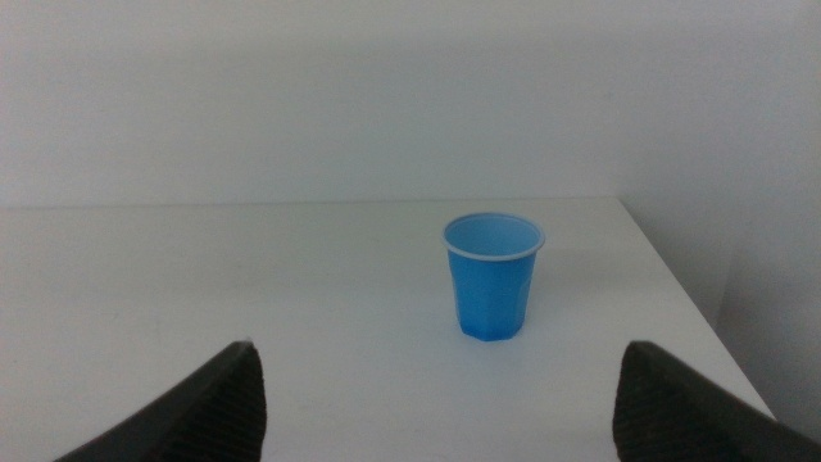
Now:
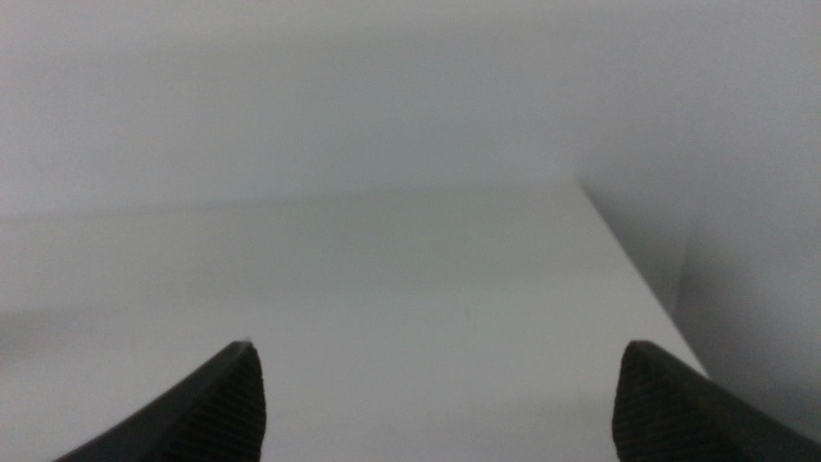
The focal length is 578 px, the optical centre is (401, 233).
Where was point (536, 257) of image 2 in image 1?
[577, 268]
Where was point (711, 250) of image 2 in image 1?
[759, 272]
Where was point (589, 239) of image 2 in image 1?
[632, 252]
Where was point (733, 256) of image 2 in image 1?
[783, 278]
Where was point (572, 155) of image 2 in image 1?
[614, 168]
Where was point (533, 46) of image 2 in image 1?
[577, 55]
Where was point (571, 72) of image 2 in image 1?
[616, 82]
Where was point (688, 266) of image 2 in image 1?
[733, 288]
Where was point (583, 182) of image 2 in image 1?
[624, 197]
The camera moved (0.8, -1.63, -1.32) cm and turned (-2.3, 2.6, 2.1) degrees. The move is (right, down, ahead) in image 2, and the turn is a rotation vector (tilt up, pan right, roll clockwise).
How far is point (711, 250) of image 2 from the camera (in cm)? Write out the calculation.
In image 1: (759, 272)
Lens distortion: small
Corrected for the turn = (759, 272) rotated by (2.3, -2.6, -2.1) degrees = (724, 236)
Shift in y = 236 - 250 = -14 px
Pixels from centre = 236 - 233 = 3 px
Depth = (focal length × move down - pixels from centre × move ahead) / shift = (578 × (-1.63) - 3 × (-1.32)) / (-14) = (-942.14 - (-3.96)) / (-14) = -938.18 / (-14) = 67.0 cm
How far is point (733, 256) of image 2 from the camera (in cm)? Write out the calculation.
In image 1: (783, 278)
Lens distortion: small
Corrected for the turn = (783, 278) rotated by (2.3, -2.6, -2.1) degrees = (747, 241)
Shift in y = 241 - 256 = -15 px
Pixels from centre = 241 - 233 = 8 px
Depth = (focal length × move down - pixels from centre × move ahead) / shift = (578 × (-1.63) - 8 × (-1.32)) / (-15) = (-942.14 - (-10.56)) / (-15) = -931.58 / (-15) = 62.1 cm
